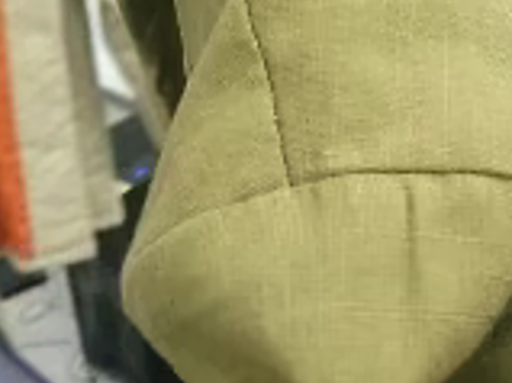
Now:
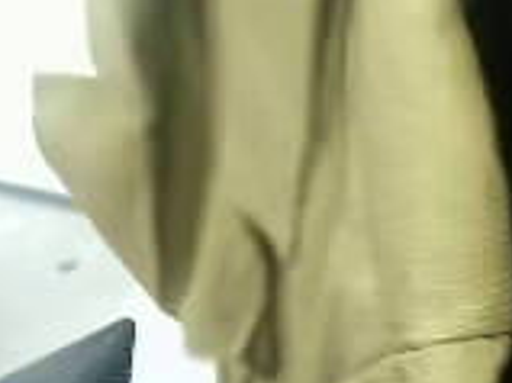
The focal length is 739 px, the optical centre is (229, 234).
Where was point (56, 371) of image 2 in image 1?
on the gripper
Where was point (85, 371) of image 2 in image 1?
on the gripper
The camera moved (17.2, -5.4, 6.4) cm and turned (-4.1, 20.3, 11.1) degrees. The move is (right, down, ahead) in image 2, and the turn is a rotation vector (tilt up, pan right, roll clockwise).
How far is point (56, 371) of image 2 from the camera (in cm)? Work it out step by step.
Match in image 1: it moves with the camera, so can't triangulate
Depth ≈ 13.4 cm
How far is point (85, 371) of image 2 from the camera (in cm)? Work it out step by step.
Match in image 1: it moves with the camera, so can't triangulate
Depth ≈ 13.5 cm
